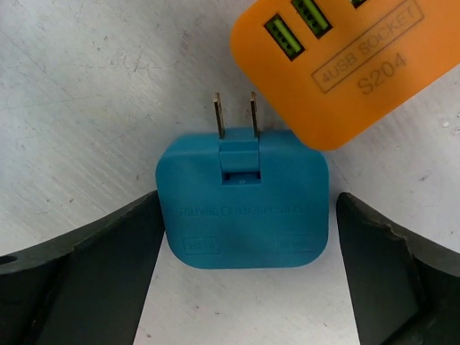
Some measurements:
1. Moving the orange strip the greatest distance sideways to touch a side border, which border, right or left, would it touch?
left
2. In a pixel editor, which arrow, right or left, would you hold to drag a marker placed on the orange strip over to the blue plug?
left
